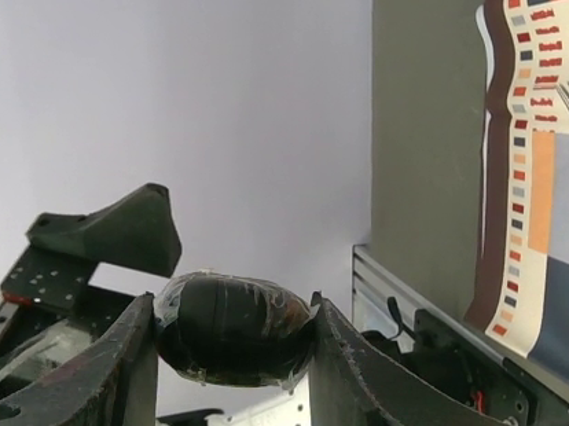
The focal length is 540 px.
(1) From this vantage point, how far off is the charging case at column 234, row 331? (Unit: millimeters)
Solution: about 119 mm
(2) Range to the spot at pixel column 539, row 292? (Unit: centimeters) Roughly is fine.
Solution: about 45 cm
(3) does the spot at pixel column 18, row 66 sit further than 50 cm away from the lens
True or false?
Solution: true
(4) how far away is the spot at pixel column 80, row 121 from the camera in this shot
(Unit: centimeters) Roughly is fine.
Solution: about 69 cm
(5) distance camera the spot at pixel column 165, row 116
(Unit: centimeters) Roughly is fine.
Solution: about 72 cm
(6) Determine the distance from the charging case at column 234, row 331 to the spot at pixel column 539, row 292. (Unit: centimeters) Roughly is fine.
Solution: about 40 cm
